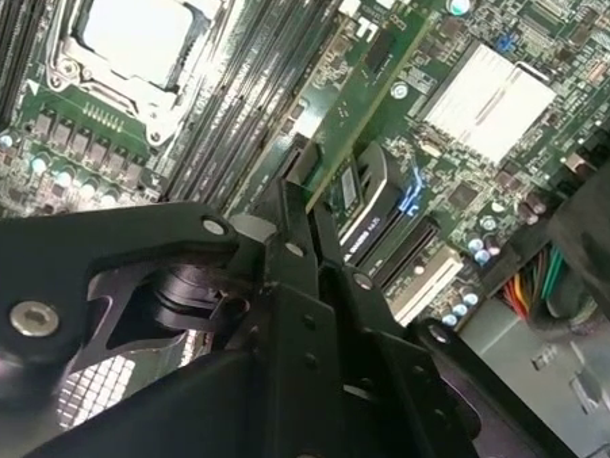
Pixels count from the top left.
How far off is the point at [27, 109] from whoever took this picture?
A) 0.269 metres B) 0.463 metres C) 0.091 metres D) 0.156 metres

A

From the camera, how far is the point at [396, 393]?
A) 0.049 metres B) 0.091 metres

B

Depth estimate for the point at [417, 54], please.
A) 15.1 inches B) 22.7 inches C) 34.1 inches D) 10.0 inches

D

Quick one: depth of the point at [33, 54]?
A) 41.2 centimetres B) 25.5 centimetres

B

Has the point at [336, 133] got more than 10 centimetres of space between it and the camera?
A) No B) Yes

B

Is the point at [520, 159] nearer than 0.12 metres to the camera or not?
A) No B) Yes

A

